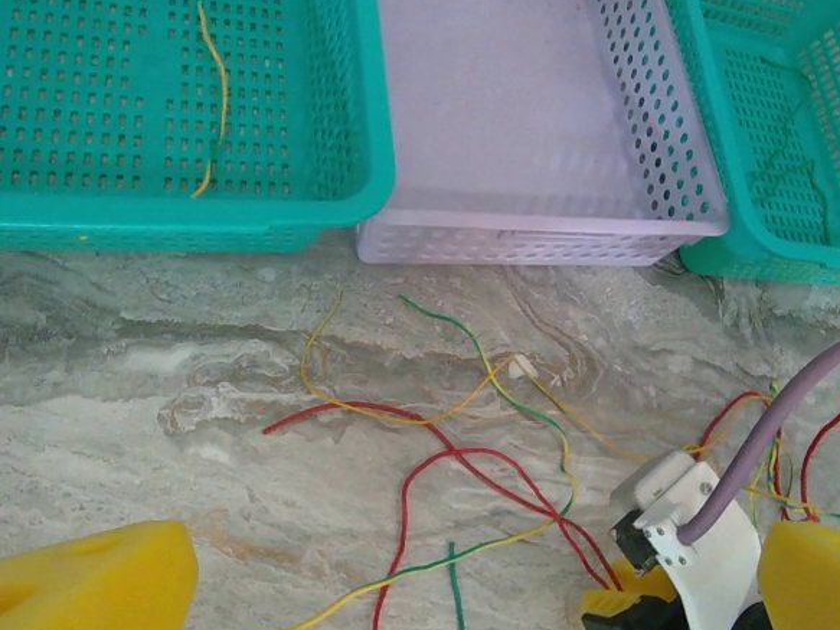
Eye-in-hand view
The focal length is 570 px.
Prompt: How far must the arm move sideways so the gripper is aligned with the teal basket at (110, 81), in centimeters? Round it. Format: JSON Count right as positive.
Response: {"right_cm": -24}

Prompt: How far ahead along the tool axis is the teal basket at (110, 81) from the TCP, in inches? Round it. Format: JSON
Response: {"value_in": 13}

